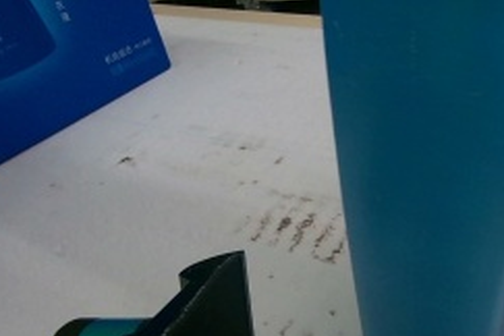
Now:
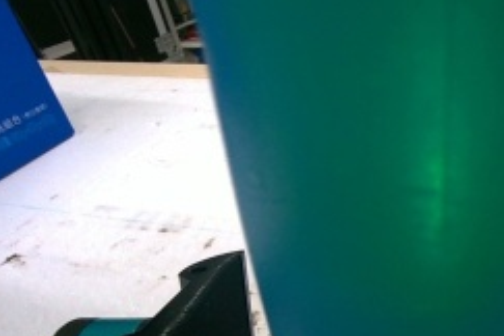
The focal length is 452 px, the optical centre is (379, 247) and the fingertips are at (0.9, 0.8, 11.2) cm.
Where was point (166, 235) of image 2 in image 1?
[245, 152]
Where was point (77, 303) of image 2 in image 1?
[175, 197]
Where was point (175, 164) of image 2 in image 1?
[253, 97]
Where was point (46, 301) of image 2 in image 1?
[151, 192]
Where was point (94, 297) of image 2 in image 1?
[187, 193]
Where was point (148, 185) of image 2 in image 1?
[231, 112]
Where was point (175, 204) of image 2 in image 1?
[252, 128]
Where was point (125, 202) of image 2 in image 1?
[212, 124]
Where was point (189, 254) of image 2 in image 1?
[263, 167]
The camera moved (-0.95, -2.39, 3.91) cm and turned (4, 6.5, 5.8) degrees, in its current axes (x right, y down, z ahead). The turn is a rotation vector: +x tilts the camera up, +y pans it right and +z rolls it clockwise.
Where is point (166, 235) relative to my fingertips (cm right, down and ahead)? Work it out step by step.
In image 1: (245, 152)
Lens distortion: small
Corrected for the turn = (245, 152) rotated by (-4, -6.5, -5.8) degrees = (181, 198)
Disparity in y = 198 - 235 = -37 px
Pixels from centre = 198 - 247 = -49 px
Depth = (focal length * move down - pixels from centre * move ahead) / disparity = (452 * (-2.39) - (-49) * 3.91) / (-37) = (-1080.28 - (-191.59)) / (-37) = -888.69 / (-37) = 24.0 cm
Right of the camera = (x - centre x) * depth / focal length = (166 - 379) * 24.0 / 452 = -11.3 cm
Down from the camera = (y - centre y) * depth / focal length = (235 - 247) * 24.0 / 452 = -0.6 cm
Offset = (right, down, depth) - fingertips = (-11.3, -0.6, 24.0) - (0.9, 0.8, 11.2) = (-12.2, -1.4, 12.8) cm
Would closing now pinch that exact spot? no
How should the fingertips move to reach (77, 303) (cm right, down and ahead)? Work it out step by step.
In image 1: (175, 197)
Lens distortion: small
Corrected for the turn = (175, 197) rotated by (-4, -6.5, -5.8) degrees = (108, 251)
Disparity in y = 251 - 303 = -52 px
Pixels from centre = 251 - 247 = 4 px
Depth = (focal length * move down - pixels from centre * move ahead) / disparity = (452 * (-2.39) - 4 * 3.91) / (-52) = (-1080.28 - 15.64) / (-52) = -1095.92 / (-52) = 21.1 cm
Right of the camera ~ -14.2 cm
Down from the camera ~ 2.7 cm
Offset = (right, down, depth) - fingertips = (-14.2, 2.7, 21.1) - (0.9, 0.8, 11.2) = (-15.1, 1.9, 9.9) cm
Would closing now pinch that exact spot? no
